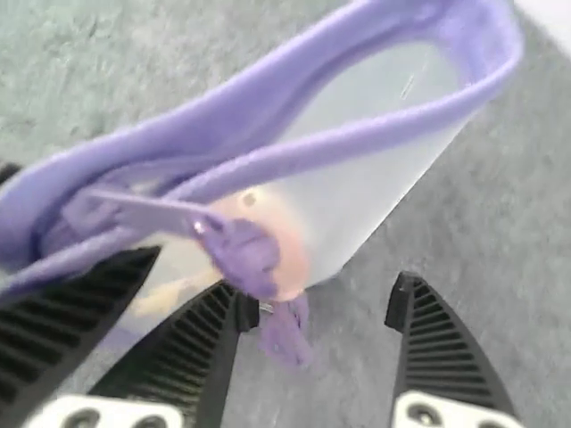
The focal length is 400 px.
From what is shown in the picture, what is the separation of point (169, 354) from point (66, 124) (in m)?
0.25

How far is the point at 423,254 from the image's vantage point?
11.91 inches

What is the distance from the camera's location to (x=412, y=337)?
104mm

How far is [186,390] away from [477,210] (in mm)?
292

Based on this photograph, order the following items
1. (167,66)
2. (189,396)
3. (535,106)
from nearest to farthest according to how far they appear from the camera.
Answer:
(189,396)
(167,66)
(535,106)

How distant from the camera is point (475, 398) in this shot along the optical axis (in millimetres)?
84

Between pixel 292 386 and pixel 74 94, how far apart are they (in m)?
0.25

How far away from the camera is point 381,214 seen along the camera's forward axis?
0.30 meters

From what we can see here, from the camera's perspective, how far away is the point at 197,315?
101mm

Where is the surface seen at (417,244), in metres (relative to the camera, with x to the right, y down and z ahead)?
(0.093, 0.023, 0.303)

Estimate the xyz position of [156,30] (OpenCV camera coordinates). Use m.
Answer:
(-0.104, -0.139, 0.305)

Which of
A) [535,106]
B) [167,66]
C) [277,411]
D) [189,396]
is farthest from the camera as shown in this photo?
[535,106]

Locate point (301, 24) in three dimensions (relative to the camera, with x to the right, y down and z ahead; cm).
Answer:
(0.6, -15.4, 32.6)

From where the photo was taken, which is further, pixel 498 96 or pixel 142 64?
pixel 498 96

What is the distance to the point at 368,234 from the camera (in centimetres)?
29.7

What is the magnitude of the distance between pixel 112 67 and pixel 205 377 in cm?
27.8

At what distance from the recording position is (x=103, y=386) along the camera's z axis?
7.8 cm

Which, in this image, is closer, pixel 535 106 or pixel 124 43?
pixel 124 43

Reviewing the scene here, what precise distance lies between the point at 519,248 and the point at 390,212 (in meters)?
0.11

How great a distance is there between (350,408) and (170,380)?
0.722ft

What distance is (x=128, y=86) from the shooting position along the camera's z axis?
11.56 inches

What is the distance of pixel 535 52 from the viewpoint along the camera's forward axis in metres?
0.36

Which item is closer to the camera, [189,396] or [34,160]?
[189,396]
